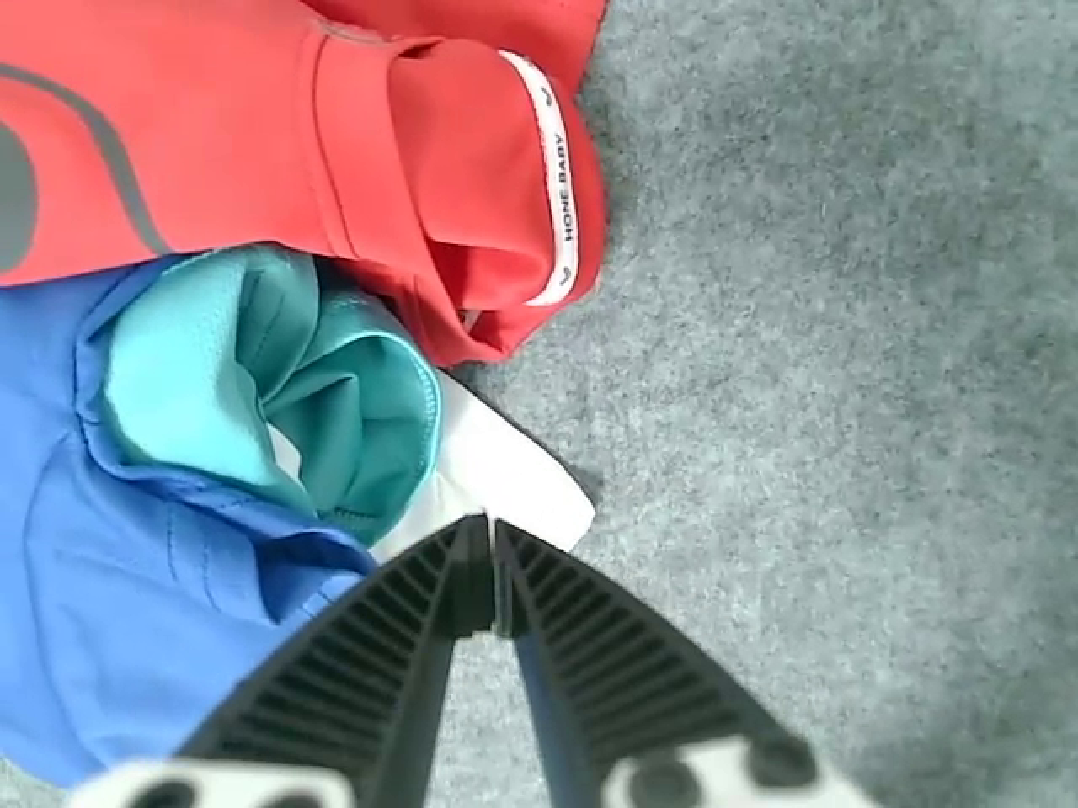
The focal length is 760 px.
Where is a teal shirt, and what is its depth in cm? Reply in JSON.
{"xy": [196, 377], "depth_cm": 15.4}
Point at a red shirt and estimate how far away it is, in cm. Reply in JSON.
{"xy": [413, 152], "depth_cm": 16.6}
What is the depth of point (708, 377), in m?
0.24
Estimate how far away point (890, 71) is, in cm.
22.1
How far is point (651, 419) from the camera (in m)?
0.25
